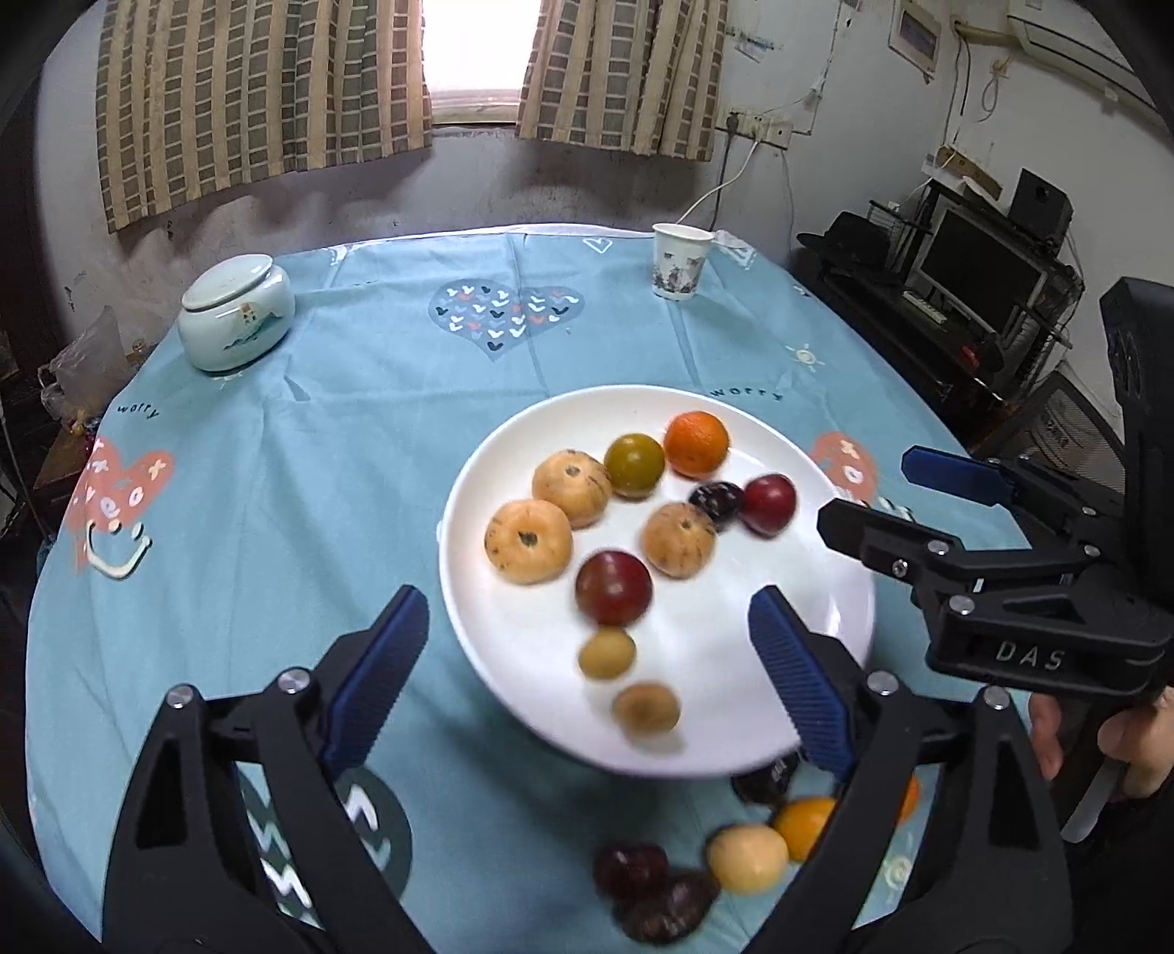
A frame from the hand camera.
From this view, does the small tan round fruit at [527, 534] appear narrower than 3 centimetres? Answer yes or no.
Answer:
No
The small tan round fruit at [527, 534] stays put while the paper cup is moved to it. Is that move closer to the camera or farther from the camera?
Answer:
Closer
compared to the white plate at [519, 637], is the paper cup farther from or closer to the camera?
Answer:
Farther
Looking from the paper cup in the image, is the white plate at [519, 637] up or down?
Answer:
Down
